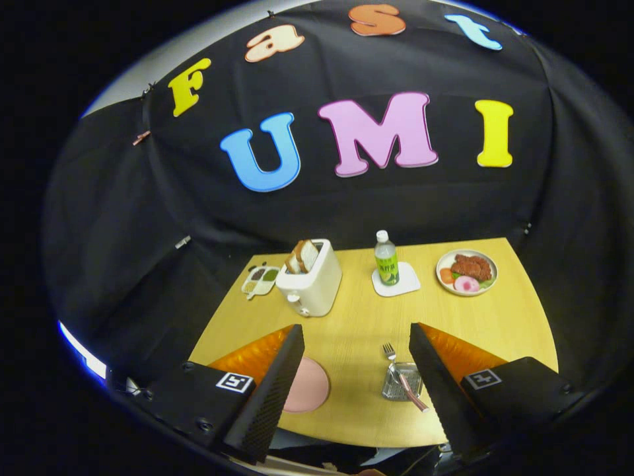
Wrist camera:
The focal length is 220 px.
The small divided tray at pixel (259, 277) — depth?
Approximately 0.912 m
Using depth, how far is the wooden table at pixel (359, 317) from the spot at pixel (440, 182)?
Approximately 0.585 m
The wooden table at pixel (359, 317) closer than the fork at pixel (390, 354)?
No
Can you estimate how far the white coaster at pixel (397, 281) is from the small divided tray at pixel (259, 277)?
Approximately 0.582 m
Depth reading at the pink plate at pixel (310, 387)?
Approximately 0.409 m
Looking at this photo, is the spot at pixel (439, 326) farther from the camera than the white coaster at pixel (397, 281)?
No
Depth estimate for the white toaster at pixel (314, 281), please.
Approximately 0.562 m
Would the spot at pixel (297, 169) be farther from the viewpoint than the spot at pixel (440, 182)?
Yes
